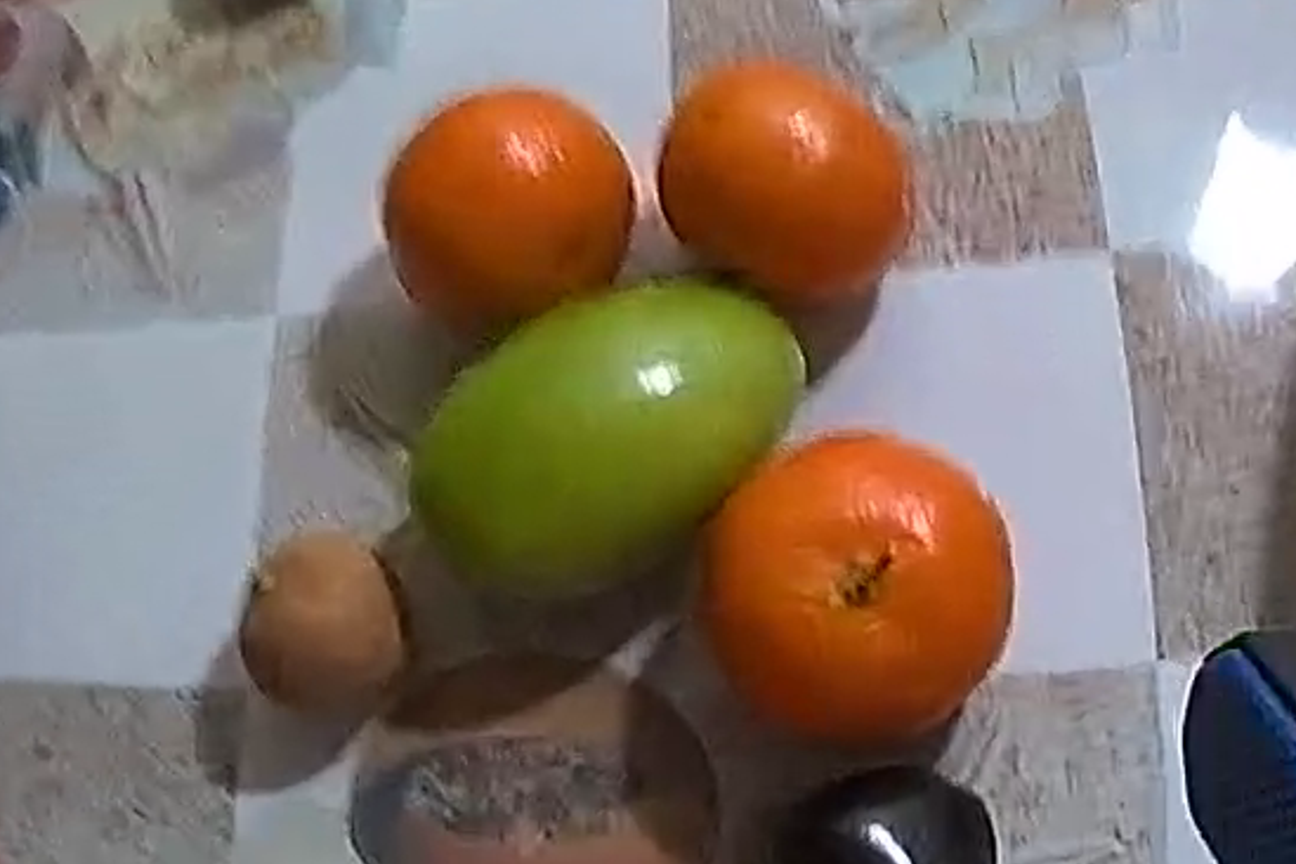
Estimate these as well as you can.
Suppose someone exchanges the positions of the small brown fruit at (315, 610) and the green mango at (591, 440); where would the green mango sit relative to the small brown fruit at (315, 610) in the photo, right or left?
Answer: left
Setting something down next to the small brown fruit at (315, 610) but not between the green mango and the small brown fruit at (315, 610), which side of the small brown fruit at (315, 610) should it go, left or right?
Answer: left
